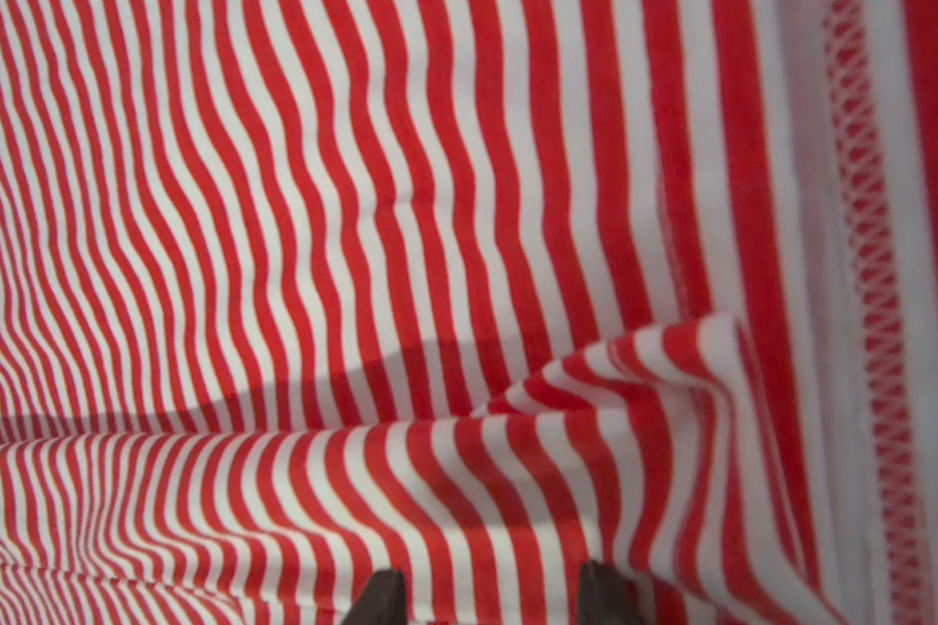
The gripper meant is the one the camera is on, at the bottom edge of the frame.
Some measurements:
The horizontal and vertical correction to target the striped cloth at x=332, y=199 is 3.2 cm left and 5.1 cm up.
Ignoring sideways offset, the striped cloth is ahead of the fingertips along the tool axis by 5.1 cm.
